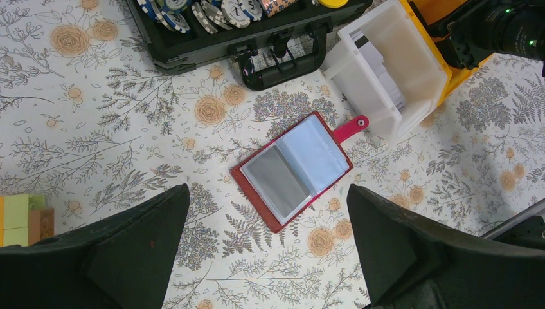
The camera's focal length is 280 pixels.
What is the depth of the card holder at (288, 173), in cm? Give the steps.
Physical size ≈ 20.5 cm
Edge pixels: (252, 202), (366, 119)
Size in pixels = √((366 - 252)² + (202 - 119)²) = 141 px
Depth = focal length × physical size / size in pixels = 280 × 20.5 / 141 = 40.7 cm
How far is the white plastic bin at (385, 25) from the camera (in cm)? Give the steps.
Physical size ≈ 13.5 cm
Edge pixels: (349, 101), (424, 41)
Size in pixels = √((424 - 349)² + (101 - 41)²) = 96 px
Depth = focal length × physical size / size in pixels = 280 × 13.5 / 96 = 39.4 cm
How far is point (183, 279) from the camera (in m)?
0.332
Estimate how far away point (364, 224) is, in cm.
12.4
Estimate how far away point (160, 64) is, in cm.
31.7
